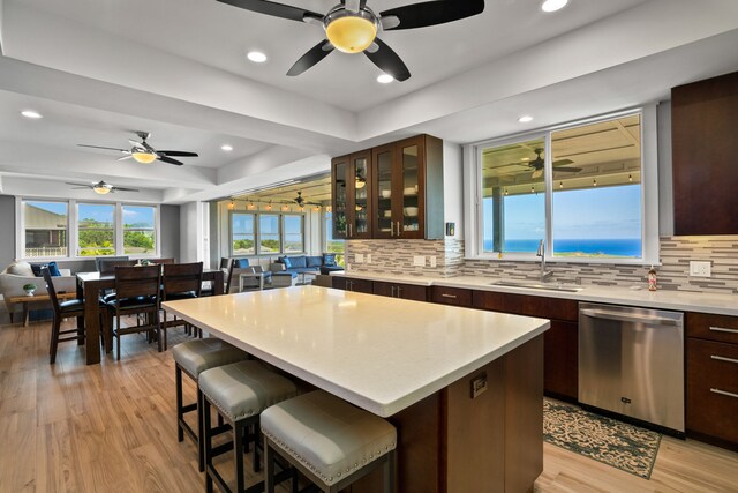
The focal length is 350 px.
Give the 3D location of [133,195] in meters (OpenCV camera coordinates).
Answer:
(-5.85, -1.26, 8.78)

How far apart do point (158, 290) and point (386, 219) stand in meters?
2.79

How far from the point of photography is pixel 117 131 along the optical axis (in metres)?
4.48

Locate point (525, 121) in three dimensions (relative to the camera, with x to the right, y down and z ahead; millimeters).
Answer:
(1416, -1128, 3205)

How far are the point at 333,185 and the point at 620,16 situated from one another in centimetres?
326

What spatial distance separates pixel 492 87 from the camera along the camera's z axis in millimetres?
2711

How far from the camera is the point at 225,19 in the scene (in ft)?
7.25

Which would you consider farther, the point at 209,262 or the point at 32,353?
the point at 209,262

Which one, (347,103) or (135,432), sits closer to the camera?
(135,432)

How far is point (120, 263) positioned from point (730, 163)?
724cm

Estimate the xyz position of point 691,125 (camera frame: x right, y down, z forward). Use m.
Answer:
(2.15, -0.81, 2.36)

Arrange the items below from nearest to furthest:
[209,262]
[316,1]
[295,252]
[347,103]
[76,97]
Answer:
[316,1] < [76,97] < [347,103] < [209,262] < [295,252]

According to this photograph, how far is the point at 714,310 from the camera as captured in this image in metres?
2.10

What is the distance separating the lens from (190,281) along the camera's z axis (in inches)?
174

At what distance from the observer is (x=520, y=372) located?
1.62m

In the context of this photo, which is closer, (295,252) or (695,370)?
(695,370)

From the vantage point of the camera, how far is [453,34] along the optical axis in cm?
238

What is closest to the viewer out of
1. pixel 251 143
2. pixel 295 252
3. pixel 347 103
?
pixel 347 103

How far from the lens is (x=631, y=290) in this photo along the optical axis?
2760mm

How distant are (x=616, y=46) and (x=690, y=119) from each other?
77cm

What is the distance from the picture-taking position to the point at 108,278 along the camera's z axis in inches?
162

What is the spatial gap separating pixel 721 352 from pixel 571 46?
209cm

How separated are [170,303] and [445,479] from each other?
2022mm
